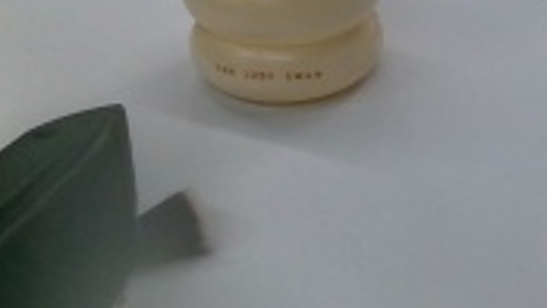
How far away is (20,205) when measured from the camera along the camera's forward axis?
0.229ft

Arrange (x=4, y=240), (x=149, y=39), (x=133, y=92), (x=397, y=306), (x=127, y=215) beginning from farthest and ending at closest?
(x=149, y=39), (x=133, y=92), (x=397, y=306), (x=127, y=215), (x=4, y=240)

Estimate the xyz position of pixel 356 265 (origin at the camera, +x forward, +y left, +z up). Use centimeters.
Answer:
(25.6, -3.1, -4.1)

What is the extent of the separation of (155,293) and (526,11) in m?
0.298

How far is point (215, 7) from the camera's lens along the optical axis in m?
0.328

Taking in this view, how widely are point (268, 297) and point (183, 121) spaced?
0.416ft

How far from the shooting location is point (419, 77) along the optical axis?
1.197ft

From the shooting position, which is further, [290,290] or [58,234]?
[290,290]

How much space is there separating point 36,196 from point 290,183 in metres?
0.230

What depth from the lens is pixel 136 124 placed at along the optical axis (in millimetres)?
350

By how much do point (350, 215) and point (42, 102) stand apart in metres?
0.184

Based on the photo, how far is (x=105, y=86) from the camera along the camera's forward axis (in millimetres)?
384

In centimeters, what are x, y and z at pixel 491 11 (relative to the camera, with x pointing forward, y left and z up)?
(42.5, -14.3, 9.3)

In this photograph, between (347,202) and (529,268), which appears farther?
(347,202)

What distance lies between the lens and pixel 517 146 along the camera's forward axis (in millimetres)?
305

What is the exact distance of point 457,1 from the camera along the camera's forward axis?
0.442m

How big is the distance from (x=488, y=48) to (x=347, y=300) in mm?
207

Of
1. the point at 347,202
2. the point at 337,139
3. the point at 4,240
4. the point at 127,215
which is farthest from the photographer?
the point at 337,139

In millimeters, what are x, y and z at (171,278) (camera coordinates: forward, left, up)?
(261, 35, -44)

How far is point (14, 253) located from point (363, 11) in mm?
283

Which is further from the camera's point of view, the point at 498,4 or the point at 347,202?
the point at 498,4

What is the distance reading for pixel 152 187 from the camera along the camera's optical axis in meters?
0.308

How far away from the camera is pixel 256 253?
0.877 ft
